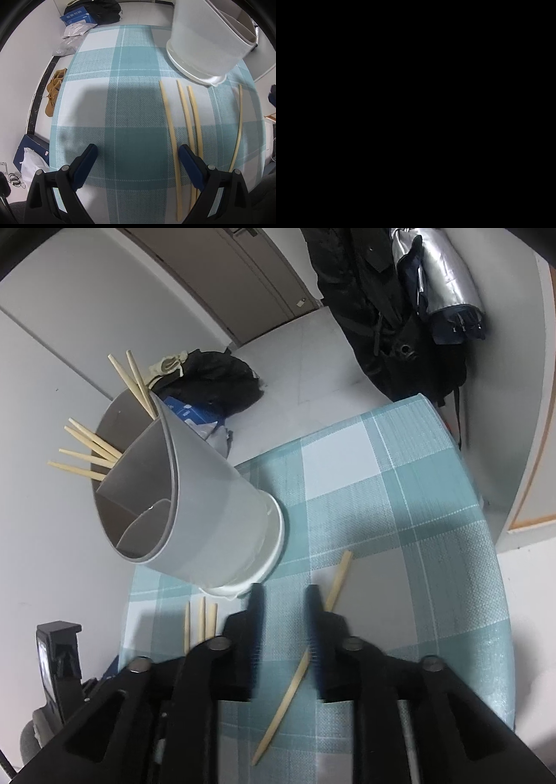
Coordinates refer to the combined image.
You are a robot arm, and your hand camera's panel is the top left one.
The spot at pixel x=126, y=153 sits 12 centimeters from the camera.
The spot at pixel x=121, y=183 and the spot at pixel x=207, y=109 differ in depth, and the closer of them is the spot at pixel x=121, y=183.
From where the picture was taken, the spot at pixel x=189, y=138 is about 12 centimeters away.
The estimated depth of the spot at pixel x=141, y=42 from the camera is 16 centimeters.
Relative to the spot at pixel x=220, y=71, the spot at pixel x=86, y=79 is further back by 4 centimeters.
